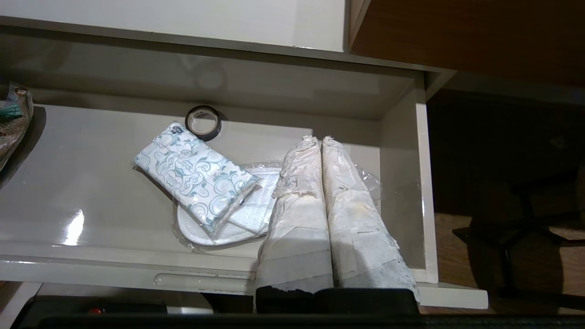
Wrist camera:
Guess how far the white soft printed tissue pack at [208, 183] is from the lens. Use inches. Reply in plain English. The white soft printed tissue pack at [208, 183] lies at roughly 17.1 in from the camera.
the white soft printed tissue pack at [208, 183] how wide
Use inches. Reply in plain English. The span of the white soft printed tissue pack at [208, 183] from edge to edge is 3.7 in.
